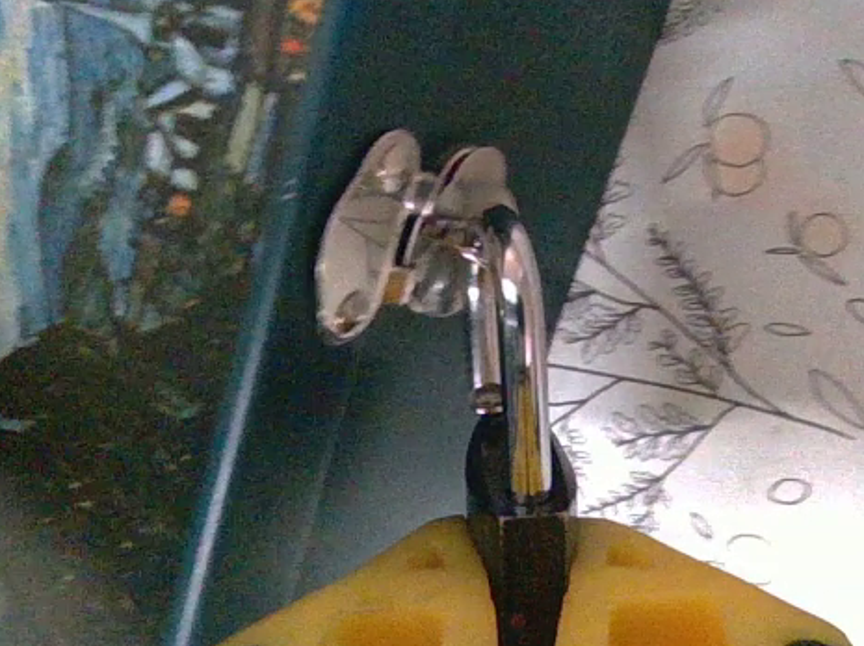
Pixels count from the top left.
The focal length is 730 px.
If someone slid the padlock at (x=511, y=372) over to the hasp at (x=391, y=232), would it travel up or down in the frame?

Up.

Tell me: does a rightward step of the gripper take it toward the hasp at (x=391, y=232)? True or false?

False.

